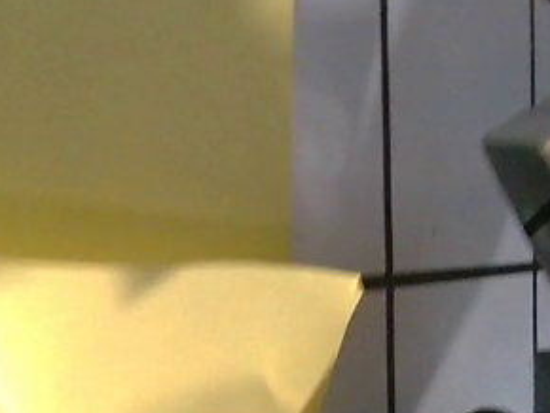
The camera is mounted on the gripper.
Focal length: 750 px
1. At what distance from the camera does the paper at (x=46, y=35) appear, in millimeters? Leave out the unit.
121
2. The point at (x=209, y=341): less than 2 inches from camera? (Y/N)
N
